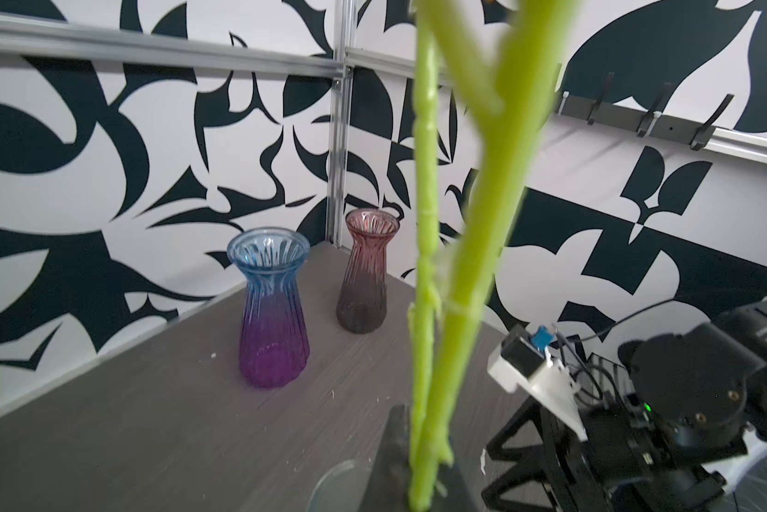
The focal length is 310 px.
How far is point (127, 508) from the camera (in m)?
0.34
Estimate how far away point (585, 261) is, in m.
0.63
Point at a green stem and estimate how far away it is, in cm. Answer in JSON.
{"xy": [530, 51], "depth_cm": 4.3}
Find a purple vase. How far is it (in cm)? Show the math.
Position in the image: (268, 252)
Opposite edges: (268, 227), (268, 387)
Apparent size = 387 - 227 = 160 px
Actual size: about 23.2 cm
Distance = focal length * actual size / apparent size = 310 * 23.2 / 160 = 45.0 cm
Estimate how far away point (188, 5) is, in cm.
44.7
